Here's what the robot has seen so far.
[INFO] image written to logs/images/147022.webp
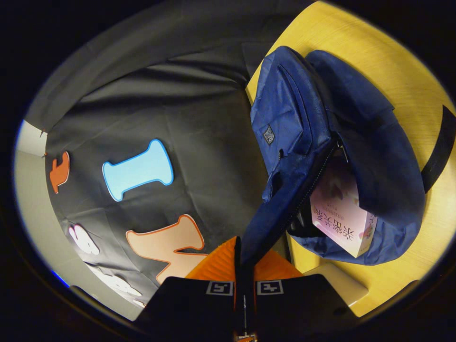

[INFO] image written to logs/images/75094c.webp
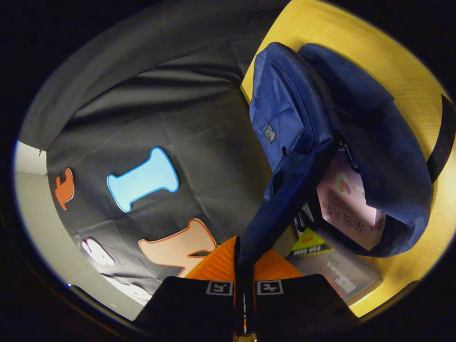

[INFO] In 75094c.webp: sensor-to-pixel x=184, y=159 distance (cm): 51
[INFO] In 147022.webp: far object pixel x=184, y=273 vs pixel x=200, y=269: pixel x=184, y=273
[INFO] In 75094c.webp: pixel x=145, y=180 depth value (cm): 50
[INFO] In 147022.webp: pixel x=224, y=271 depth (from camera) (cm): 8
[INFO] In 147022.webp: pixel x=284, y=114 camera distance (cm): 22
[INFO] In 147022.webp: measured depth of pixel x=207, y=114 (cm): 51
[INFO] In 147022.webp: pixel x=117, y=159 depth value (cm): 49
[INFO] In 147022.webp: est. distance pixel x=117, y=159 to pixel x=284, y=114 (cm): 61
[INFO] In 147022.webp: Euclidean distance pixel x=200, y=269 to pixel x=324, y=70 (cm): 28
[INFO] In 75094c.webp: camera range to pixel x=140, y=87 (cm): 50
